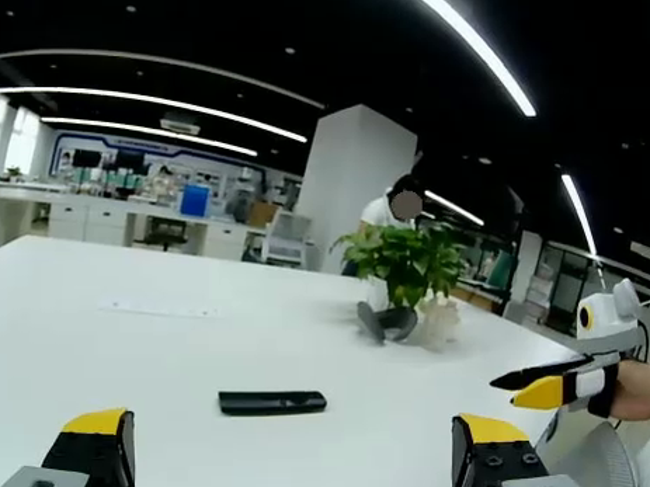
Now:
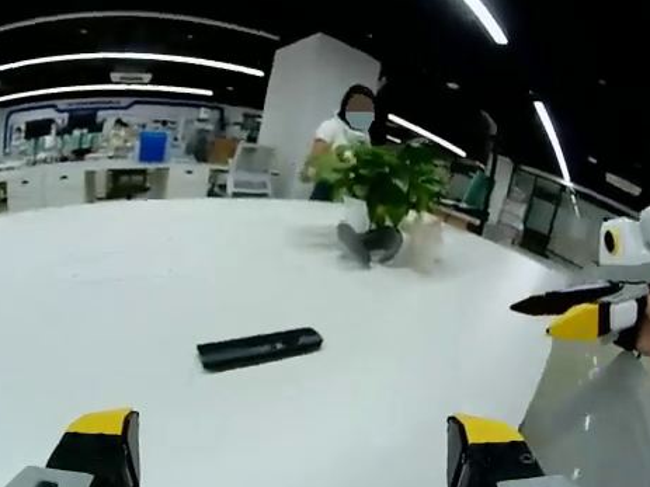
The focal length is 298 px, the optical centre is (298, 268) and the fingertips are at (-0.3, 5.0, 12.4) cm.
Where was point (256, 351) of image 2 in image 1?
[268, 405]
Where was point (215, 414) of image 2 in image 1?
[225, 450]
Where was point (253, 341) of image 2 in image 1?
[267, 396]
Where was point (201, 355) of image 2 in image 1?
[220, 400]
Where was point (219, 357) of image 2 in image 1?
[236, 404]
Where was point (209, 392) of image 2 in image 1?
[223, 433]
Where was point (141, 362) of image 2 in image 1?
[166, 398]
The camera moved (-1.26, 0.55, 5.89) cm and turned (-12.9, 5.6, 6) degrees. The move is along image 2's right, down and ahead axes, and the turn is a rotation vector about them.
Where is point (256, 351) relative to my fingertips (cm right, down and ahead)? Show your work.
Same point in image 1: (268, 405)
Lens distortion: too large to triangulate
Estimated depth: about 31.5 cm
Right of the camera: about -4.6 cm
Down from the camera: about 9.2 cm
From the fingertips = (right, down, depth) - fingertips = (-4.6, 9.2, 31.5) - (-0.3, 5.0, 12.4) = (-4.3, 4.2, 19.1) cm
Would closing now pinch that exact spot? no
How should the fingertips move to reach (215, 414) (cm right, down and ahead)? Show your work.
Same point in image 1: (225, 450)
Lens distortion: too large to triangulate
Estimated depth: about 23.9 cm
Right of the camera: about -7.5 cm
Down from the camera: about 13.3 cm
From the fingertips = (right, down, depth) - fingertips = (-7.5, 13.3, 23.9) - (-0.3, 5.0, 12.4) = (-7.2, 8.3, 11.5) cm
Would closing now pinch that exact spot? no
